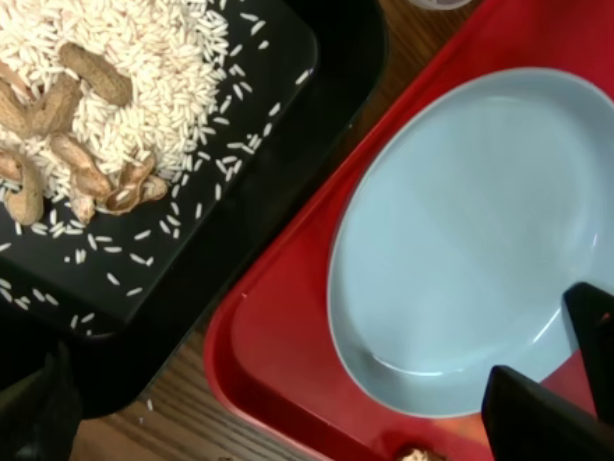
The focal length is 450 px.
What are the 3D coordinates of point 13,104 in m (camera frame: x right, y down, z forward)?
(-0.101, -0.043, 0.149)

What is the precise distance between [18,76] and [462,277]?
0.224 meters

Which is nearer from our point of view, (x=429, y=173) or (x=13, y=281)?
(x=13, y=281)

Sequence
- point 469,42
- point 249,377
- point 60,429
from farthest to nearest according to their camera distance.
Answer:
point 249,377, point 469,42, point 60,429

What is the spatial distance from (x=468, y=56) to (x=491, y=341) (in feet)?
0.529

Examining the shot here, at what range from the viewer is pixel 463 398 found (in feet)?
0.842

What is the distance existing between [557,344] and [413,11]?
0.203 m

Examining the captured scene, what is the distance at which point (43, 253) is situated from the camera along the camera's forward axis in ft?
0.579

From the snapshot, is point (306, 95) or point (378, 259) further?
point (378, 259)

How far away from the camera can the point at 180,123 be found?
176 mm

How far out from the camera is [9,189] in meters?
0.164

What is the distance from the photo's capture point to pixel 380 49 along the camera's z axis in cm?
15.5

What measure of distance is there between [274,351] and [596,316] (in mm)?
179

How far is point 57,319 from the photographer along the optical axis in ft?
0.615

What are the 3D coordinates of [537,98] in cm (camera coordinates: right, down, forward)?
(11.3, -6.5, 22.6)

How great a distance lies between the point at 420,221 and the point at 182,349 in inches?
5.24

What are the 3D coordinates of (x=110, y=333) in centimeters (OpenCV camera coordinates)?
(-8.7, 4.6, 19.7)

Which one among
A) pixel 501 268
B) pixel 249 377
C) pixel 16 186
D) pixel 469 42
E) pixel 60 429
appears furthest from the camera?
pixel 501 268

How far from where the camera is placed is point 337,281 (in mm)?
224

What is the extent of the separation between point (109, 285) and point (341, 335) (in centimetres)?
11.2

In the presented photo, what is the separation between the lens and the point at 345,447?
0.855 feet

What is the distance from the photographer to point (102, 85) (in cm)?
15.4

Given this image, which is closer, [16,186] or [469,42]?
[16,186]
